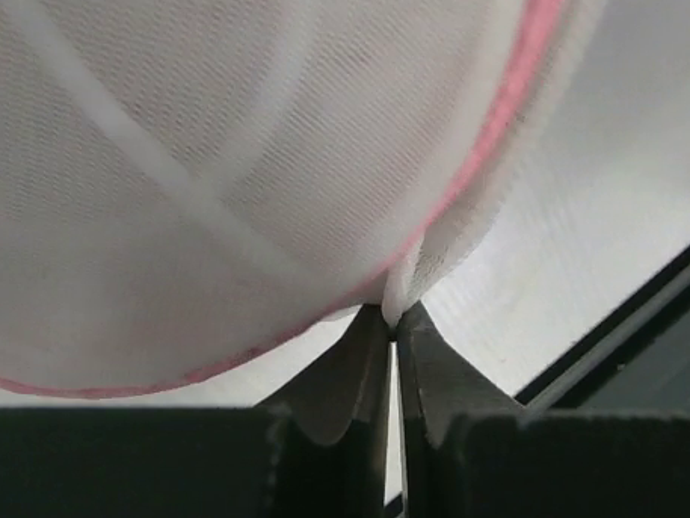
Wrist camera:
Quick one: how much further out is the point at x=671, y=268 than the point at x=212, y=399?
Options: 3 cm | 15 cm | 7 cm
7 cm
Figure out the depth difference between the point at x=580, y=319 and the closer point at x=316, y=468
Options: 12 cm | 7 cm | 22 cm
22 cm
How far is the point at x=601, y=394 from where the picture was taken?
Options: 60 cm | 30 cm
30 cm
